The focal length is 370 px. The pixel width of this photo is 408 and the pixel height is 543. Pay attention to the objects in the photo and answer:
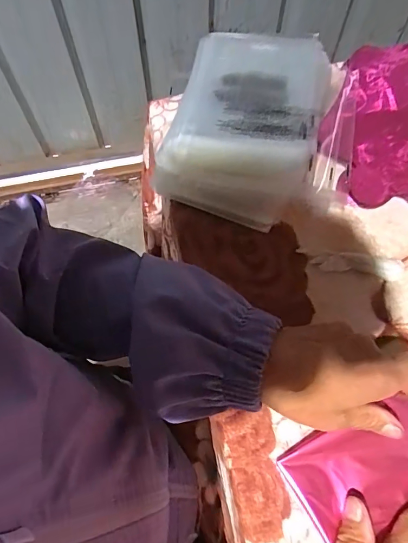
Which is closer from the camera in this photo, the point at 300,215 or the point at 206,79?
the point at 300,215

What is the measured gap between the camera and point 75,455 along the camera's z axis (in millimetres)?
211

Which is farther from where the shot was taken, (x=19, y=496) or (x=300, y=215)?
(x=300, y=215)

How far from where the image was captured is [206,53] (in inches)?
18.12

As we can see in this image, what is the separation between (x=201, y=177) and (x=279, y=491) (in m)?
0.287

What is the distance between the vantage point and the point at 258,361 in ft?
0.762

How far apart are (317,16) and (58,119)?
0.983m

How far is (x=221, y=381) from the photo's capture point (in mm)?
237

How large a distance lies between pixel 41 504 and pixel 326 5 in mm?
1647

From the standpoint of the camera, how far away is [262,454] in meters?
0.291

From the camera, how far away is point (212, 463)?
45.9 centimetres

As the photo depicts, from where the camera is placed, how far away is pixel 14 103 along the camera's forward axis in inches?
43.69

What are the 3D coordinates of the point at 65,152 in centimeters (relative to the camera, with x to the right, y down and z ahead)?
(-53.3, -45.3, 140.6)

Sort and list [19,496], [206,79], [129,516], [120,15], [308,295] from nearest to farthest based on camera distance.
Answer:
[19,496] → [129,516] → [308,295] → [206,79] → [120,15]

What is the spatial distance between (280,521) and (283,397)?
10.8 cm

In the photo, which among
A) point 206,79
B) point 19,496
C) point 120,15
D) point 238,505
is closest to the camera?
point 19,496

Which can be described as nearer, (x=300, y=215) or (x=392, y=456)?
(x=392, y=456)

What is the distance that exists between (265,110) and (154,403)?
0.322 metres

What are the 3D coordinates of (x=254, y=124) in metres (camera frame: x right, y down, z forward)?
(0.051, -0.152, 0.402)

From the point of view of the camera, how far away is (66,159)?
4.664ft

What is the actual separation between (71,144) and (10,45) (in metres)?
0.355

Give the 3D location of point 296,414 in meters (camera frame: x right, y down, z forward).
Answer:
(0.061, 0.096, 0.250)

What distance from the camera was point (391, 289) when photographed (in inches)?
14.09
